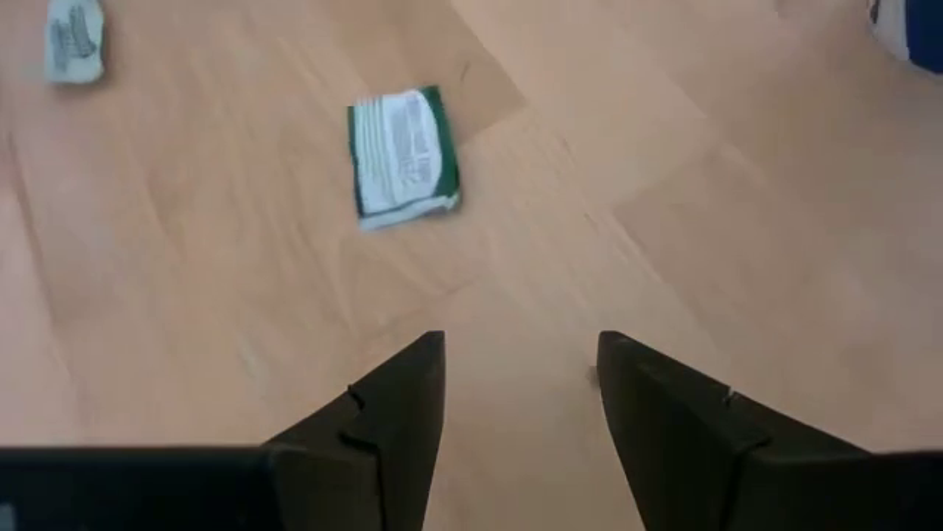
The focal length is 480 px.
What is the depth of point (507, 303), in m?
0.15
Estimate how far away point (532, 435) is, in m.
0.14
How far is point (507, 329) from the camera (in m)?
0.15
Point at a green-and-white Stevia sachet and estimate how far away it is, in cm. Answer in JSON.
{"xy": [401, 137], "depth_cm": 16.9}
